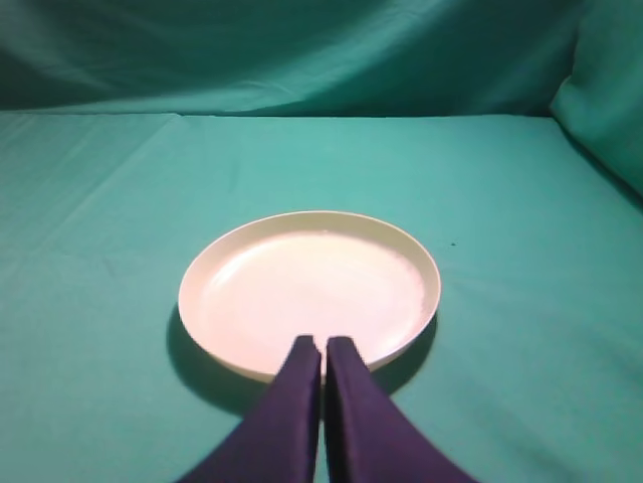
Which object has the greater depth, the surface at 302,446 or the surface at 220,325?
the surface at 220,325
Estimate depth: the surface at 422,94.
662 mm
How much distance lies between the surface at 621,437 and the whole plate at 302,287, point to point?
215 mm
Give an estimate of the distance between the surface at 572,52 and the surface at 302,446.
663 mm
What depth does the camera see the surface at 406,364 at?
309 mm
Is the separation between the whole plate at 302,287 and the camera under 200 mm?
nope
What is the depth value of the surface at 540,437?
264 mm
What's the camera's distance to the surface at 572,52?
608 mm
